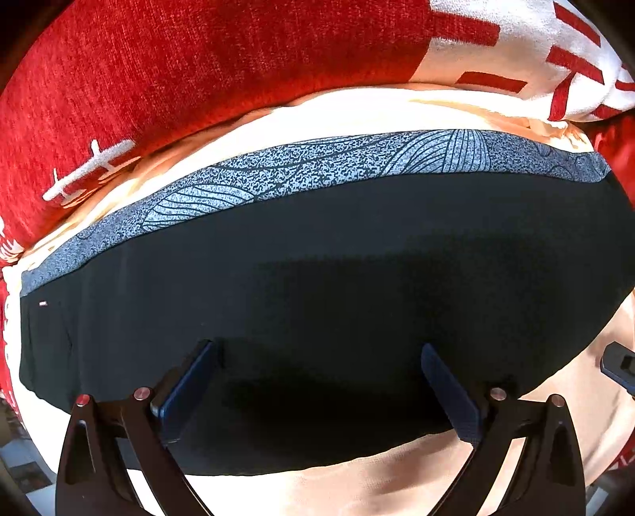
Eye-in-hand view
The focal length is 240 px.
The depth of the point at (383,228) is 0.12m.
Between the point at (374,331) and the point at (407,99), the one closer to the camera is the point at (374,331).
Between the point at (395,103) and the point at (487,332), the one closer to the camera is the point at (487,332).
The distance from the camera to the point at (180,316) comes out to 0.12m.
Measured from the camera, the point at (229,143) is 0.14m away.
